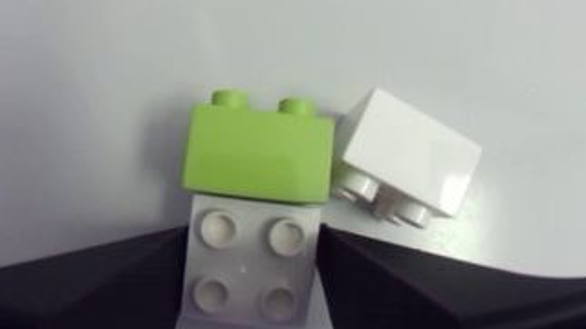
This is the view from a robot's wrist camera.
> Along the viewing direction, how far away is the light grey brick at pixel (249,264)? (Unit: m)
roughly 0.112 metres
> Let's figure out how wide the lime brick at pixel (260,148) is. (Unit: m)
roughly 0.019 metres
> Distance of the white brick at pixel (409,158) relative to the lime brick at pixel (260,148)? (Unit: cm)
roughly 3.4 centimetres
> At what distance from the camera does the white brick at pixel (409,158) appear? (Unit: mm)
roughly 90 millimetres
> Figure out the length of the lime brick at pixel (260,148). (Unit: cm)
roughly 3.1 centimetres
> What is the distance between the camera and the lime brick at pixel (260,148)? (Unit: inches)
roughly 3.5 inches
